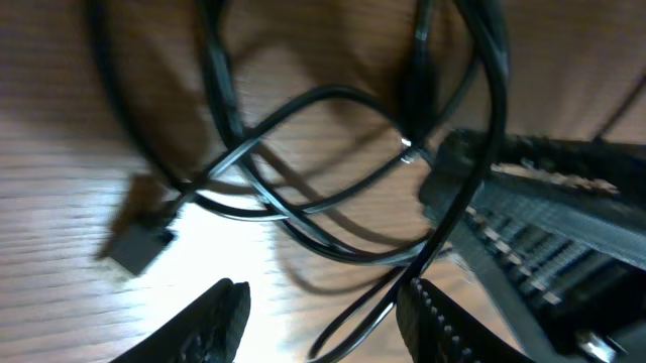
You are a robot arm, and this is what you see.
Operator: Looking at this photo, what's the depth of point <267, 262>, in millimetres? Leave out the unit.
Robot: 143
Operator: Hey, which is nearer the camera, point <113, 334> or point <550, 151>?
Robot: point <550, 151>
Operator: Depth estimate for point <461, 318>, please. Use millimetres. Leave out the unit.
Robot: 70
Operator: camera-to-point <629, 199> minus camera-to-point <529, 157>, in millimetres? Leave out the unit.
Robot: -27
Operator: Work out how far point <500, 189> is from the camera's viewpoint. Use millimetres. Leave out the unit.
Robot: 91
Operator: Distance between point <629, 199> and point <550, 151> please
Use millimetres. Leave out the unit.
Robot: 27
